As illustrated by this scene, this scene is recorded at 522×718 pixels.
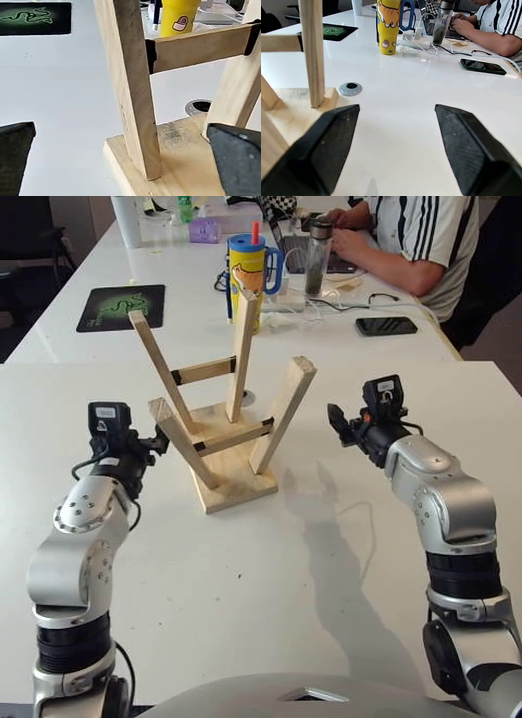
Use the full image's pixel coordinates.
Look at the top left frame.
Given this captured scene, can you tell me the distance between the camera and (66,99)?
15.13 inches

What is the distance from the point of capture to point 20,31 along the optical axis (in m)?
0.618

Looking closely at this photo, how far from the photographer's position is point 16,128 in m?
0.084

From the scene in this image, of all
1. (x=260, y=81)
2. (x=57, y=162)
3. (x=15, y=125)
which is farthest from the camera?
(x=57, y=162)

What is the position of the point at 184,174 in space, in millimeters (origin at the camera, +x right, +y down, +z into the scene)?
(51, 73, 246)

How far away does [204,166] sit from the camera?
256mm

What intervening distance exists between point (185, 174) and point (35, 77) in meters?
0.307

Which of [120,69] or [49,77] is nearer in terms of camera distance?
[120,69]

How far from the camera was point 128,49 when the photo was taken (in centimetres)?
17.5

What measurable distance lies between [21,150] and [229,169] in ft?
0.224

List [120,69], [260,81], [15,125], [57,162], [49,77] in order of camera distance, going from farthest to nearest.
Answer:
[49,77]
[57,162]
[260,81]
[120,69]
[15,125]

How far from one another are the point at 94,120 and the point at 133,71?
176mm

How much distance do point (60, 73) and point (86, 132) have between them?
0.169 m

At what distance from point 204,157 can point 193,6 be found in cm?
39.2

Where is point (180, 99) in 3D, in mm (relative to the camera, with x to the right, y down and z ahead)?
(75, 3, 398)

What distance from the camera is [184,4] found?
552 mm

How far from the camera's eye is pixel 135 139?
0.720 feet

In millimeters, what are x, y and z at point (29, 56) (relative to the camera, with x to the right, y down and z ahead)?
(-200, -82, 508)

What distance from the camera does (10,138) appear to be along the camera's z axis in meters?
0.078

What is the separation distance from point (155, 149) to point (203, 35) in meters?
0.101

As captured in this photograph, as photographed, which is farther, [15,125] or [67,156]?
[67,156]

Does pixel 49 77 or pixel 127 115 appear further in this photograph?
pixel 49 77

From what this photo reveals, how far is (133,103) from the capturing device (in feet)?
0.642
